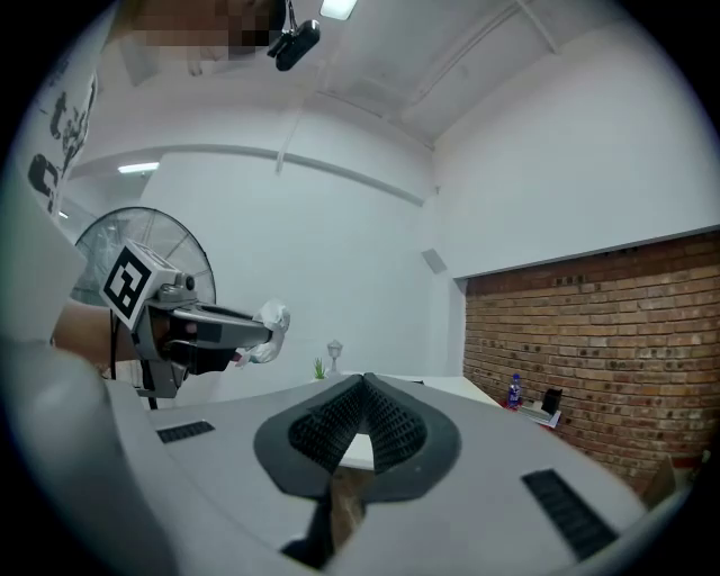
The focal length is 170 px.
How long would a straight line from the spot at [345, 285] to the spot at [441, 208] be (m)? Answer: approx. 1.29 metres
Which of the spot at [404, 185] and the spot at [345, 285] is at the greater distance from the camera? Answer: the spot at [404, 185]
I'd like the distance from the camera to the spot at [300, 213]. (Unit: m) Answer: approx. 1.19 metres
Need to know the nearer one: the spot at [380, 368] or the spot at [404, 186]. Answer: the spot at [380, 368]
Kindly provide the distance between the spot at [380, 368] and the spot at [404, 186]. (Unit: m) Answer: approx. 1.72 metres
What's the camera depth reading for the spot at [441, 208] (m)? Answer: approx. 1.58 metres
